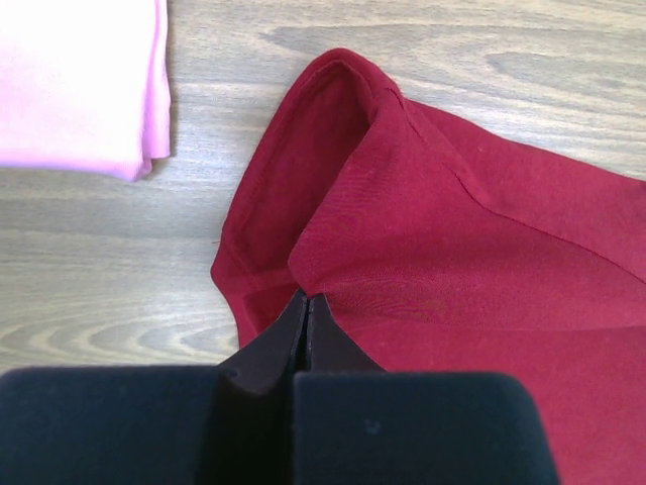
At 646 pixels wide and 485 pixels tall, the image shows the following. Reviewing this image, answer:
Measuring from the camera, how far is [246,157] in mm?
210

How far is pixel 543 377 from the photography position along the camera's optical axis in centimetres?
25.1

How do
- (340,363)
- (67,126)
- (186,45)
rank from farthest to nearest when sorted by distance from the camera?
(186,45) → (67,126) → (340,363)

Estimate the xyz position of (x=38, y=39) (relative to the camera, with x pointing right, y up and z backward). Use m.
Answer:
(-0.119, 0.086, -0.163)

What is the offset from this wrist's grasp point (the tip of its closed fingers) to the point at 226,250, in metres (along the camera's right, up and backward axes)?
(-0.047, 0.017, -0.064)

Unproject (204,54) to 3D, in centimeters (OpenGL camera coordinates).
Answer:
(-6.0, 9.6, -19.5)

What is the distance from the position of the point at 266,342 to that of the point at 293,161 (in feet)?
0.405

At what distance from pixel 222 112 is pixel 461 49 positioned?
0.133 metres

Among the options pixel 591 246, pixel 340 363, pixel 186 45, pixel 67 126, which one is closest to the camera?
pixel 340 363

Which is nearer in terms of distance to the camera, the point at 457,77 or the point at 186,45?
the point at 186,45

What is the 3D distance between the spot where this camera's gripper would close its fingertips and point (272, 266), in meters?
0.059

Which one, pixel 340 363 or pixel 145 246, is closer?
pixel 340 363

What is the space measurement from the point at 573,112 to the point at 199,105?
0.214 metres

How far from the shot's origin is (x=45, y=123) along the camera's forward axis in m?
0.169

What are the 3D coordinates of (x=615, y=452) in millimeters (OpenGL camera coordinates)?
(213, -151, -288)

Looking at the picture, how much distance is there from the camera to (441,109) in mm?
219

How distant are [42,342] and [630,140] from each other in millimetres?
366

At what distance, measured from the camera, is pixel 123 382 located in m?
0.033

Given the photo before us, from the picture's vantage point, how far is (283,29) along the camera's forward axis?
0.198 metres

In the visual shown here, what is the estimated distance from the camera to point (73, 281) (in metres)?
0.211

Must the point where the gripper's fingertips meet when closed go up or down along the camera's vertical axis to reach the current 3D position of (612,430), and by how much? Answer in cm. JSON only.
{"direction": "down", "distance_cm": 11.4}

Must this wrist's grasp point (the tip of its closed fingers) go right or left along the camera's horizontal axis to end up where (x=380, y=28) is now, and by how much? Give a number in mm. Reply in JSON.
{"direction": "right", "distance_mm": 35}

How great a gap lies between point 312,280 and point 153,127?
0.106 m

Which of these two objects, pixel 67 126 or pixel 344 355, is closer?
pixel 344 355

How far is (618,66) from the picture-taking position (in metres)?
0.229

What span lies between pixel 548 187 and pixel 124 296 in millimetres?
242

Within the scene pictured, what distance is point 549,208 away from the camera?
8.41 inches
